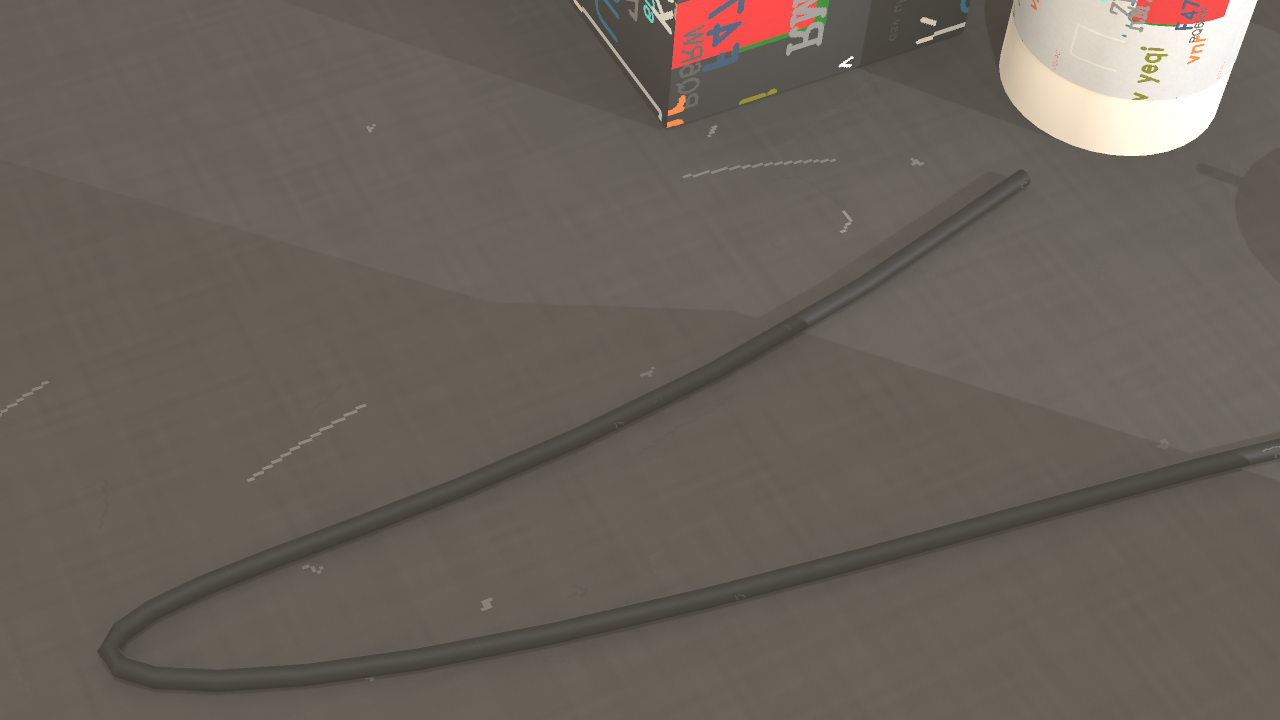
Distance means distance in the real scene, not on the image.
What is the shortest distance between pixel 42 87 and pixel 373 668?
154 millimetres

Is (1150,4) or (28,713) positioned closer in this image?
(28,713)

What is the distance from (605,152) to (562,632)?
0.113 m

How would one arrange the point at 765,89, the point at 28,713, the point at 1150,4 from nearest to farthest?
the point at 28,713 < the point at 1150,4 < the point at 765,89

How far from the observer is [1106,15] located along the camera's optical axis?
0.384 m

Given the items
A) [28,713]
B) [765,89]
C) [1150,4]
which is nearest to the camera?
[28,713]

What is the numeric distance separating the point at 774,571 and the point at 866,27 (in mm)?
130

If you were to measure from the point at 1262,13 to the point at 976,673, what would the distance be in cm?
18.5

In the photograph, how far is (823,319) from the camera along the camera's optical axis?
374 mm

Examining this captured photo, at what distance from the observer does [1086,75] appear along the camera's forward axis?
0.396 metres

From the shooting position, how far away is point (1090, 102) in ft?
1.311

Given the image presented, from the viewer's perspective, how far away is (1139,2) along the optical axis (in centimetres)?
37.9

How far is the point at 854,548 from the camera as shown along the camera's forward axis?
1.125ft

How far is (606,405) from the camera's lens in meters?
0.360

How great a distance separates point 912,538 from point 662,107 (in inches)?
4.31

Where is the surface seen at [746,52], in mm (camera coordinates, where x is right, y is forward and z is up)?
(21, 400, 60)

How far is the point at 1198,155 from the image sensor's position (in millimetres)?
409

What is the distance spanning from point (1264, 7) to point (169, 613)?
0.266 meters

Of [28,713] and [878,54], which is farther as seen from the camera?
[878,54]

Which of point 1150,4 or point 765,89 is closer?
point 1150,4

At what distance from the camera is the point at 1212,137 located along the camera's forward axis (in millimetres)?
413

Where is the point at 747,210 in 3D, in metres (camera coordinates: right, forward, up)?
(0.021, 0.393, 0.029)

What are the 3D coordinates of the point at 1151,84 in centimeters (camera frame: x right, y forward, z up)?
(9.8, 39.3, 5.3)
